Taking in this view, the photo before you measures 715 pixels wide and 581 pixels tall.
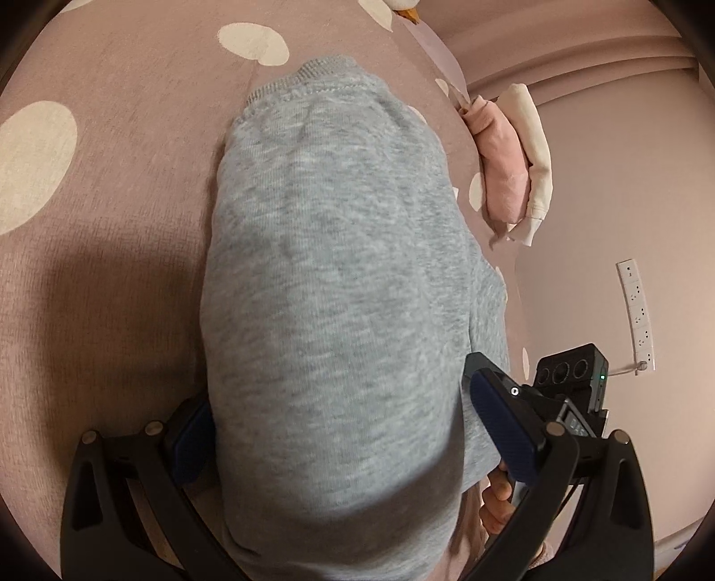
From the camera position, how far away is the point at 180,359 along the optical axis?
0.083 metres

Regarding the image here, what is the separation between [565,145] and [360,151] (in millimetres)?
1357

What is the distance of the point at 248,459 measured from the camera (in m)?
0.064

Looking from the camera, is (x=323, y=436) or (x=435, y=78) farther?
(x=435, y=78)

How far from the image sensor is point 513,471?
6.2 cm

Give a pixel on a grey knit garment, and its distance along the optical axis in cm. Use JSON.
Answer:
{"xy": [339, 277], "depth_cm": 7.5}

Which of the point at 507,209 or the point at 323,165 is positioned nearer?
the point at 323,165

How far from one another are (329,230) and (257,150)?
43 mm

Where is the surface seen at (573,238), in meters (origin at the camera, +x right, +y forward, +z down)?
(0.835, 0.803, -0.204)

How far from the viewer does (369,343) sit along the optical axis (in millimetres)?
73

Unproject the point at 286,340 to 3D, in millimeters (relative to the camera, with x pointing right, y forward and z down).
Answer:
(-18, 68, 13)

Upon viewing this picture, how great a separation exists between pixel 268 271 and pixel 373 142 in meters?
0.063

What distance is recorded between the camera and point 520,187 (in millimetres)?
371

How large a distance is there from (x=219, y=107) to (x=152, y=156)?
55mm

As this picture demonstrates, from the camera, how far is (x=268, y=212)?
0.076 metres

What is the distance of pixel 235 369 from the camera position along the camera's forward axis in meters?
0.069

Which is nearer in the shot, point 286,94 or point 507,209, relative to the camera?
point 286,94

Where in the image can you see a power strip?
(637,313)

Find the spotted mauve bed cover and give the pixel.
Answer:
(111, 188)

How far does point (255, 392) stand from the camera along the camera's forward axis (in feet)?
0.217
